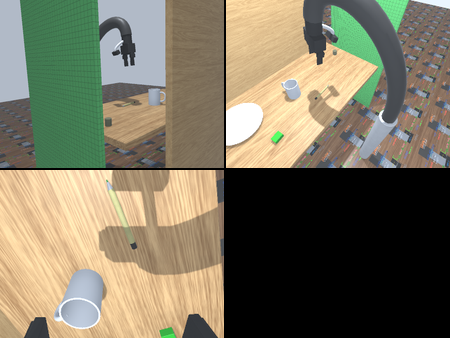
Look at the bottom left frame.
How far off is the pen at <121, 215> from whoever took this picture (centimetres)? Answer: 29.7 centimetres.
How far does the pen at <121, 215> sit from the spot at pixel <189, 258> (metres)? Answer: 0.156 metres.
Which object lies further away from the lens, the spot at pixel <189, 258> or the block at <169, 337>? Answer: The block at <169, 337>.
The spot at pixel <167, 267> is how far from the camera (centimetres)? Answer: 35.0 centimetres.
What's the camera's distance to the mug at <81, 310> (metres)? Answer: 0.338 metres.
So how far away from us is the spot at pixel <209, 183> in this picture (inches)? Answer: 11.3 inches.
